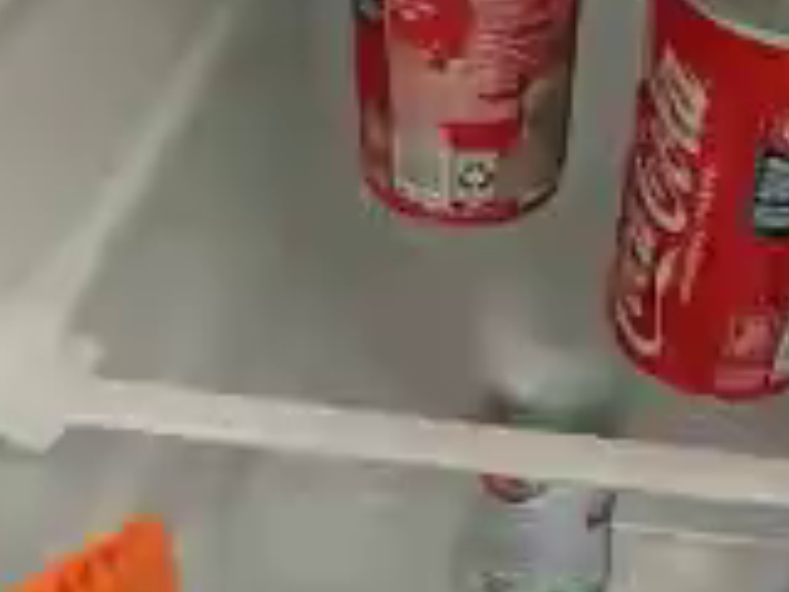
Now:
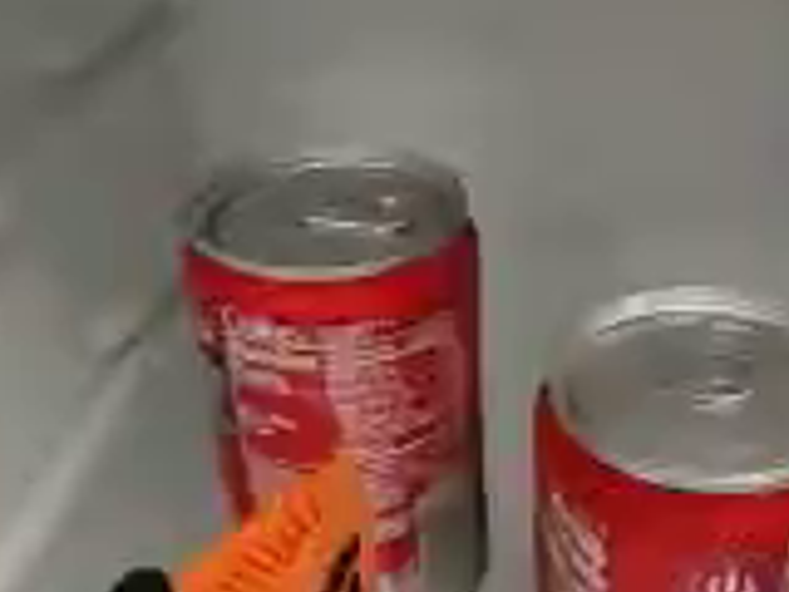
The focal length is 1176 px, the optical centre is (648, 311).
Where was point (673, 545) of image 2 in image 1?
[762, 92]
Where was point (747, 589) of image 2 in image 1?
out of view
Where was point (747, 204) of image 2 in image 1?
out of view
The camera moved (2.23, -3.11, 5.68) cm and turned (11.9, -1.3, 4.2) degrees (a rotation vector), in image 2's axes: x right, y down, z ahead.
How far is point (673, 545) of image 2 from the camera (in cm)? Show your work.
In image 1: (762, 92)
Lens distortion: small
With the camera's turn undone = (762, 92) rotated by (-11.9, 1.3, -4.2) degrees = (780, 330)
Disparity in y = 330 - 545 = -215 px
Pixels from centre = 330 - 311 = 19 px
Depth = (focal length * move down - pixels from centre * move ahead) / disparity = (1176 * (-3.11) - 19 * 5.68) / (-215) = (-3657.36 - 107.92) / (-215) = -3765.28 / (-215) = 17.5 cm
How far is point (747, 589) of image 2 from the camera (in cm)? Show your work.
In image 1: out of view, so can't triangulate
Estimated depth ≈ 18.1 cm
